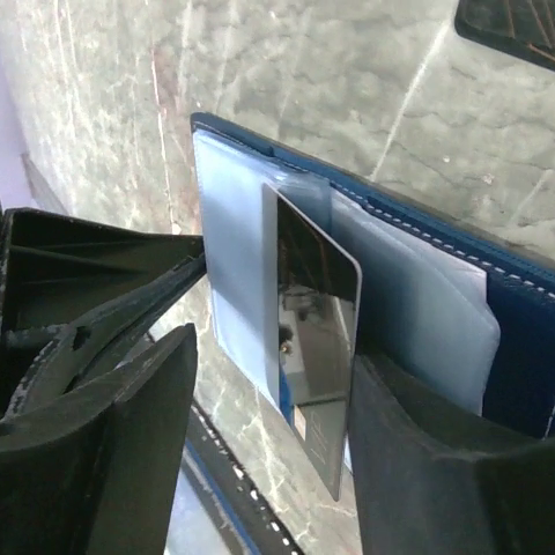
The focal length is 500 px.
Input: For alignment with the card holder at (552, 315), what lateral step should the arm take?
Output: 5.4 centimetres to the right
